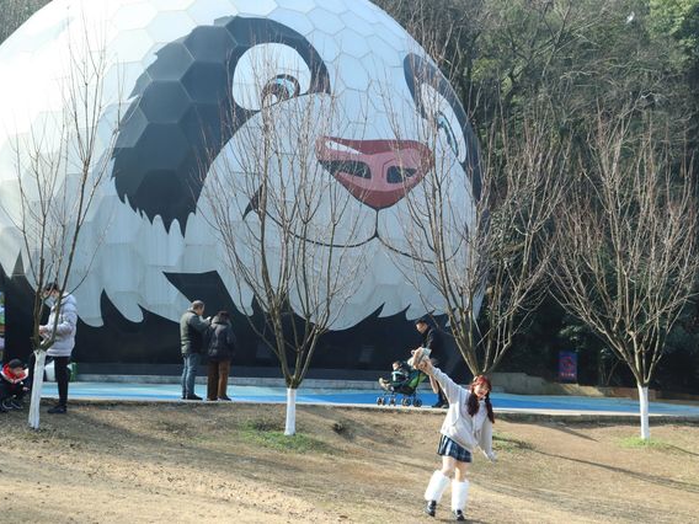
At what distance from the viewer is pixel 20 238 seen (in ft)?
69.6

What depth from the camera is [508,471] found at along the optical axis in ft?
46.0

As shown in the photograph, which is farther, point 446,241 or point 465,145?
point 465,145

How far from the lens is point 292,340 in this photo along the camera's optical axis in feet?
67.9

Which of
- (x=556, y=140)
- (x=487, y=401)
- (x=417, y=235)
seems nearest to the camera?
(x=487, y=401)

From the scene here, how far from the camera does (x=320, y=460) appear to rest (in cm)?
1310

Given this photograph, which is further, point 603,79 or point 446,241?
point 603,79

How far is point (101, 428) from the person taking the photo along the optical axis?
13.0m

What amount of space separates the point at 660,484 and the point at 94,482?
7.79 m

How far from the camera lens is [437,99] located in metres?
18.0

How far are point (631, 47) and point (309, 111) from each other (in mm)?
19942

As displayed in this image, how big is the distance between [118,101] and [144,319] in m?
4.11

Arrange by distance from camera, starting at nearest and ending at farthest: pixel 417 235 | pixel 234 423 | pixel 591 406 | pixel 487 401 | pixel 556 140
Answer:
pixel 487 401 < pixel 234 423 < pixel 417 235 < pixel 591 406 < pixel 556 140

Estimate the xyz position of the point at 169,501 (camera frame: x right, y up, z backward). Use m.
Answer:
(-1.52, -2.02, -9.19)

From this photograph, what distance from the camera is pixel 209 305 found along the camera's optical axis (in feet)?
66.1

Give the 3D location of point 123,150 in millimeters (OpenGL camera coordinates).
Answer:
(-4235, 2089, -20410)

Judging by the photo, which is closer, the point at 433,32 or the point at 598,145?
the point at 598,145

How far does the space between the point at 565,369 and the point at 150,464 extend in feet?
61.6

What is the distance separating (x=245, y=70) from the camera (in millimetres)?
20790

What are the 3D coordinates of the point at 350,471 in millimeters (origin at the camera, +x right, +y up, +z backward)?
(7, -2424, -12563)

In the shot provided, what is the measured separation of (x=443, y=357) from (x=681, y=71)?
14553mm

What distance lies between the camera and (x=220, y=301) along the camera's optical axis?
66.4ft

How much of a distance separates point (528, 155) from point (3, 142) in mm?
10877
